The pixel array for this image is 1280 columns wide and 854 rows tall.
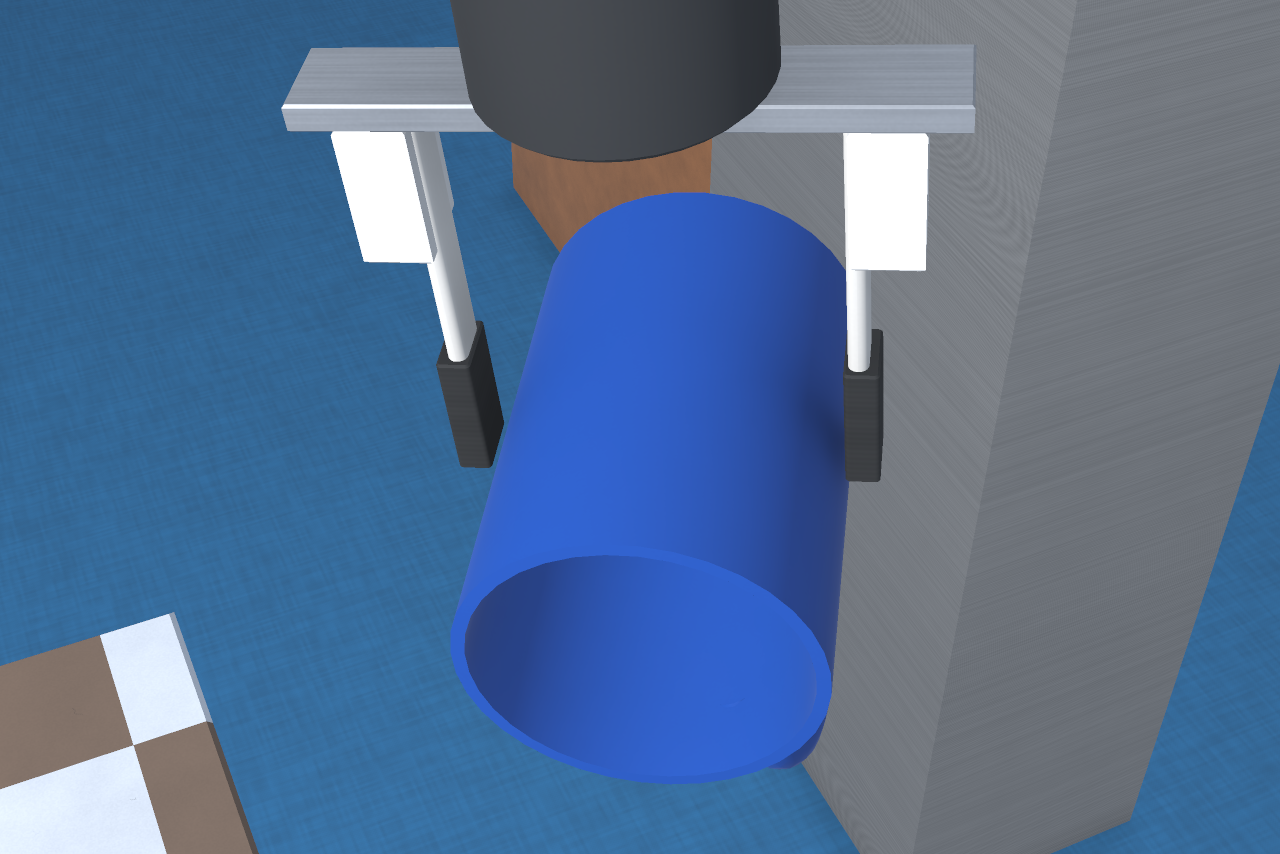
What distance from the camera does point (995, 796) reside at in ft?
4.443

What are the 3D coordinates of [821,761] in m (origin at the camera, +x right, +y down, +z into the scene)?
(0.152, 0.280, 1.480)

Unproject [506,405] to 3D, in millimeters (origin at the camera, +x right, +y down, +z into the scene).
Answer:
(-142, -23, 1873)

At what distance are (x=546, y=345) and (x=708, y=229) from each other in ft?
0.149

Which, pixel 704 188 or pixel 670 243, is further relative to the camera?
pixel 704 188

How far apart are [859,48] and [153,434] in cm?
160.9

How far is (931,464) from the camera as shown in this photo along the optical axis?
3.767 ft

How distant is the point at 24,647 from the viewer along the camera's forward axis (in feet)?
5.312

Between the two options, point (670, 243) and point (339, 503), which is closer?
point (670, 243)

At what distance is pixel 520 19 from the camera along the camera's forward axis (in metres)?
0.287

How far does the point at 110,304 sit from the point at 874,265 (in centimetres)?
178.4

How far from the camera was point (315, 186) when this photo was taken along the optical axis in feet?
7.125

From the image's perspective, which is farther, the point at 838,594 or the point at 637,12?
the point at 838,594

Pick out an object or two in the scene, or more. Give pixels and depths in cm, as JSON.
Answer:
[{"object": "mug", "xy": [680, 465], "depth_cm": 34.8}]

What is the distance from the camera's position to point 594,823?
58.32 inches

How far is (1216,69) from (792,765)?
660 millimetres

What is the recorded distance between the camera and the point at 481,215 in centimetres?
212.9

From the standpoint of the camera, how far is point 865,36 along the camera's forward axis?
42.21 inches
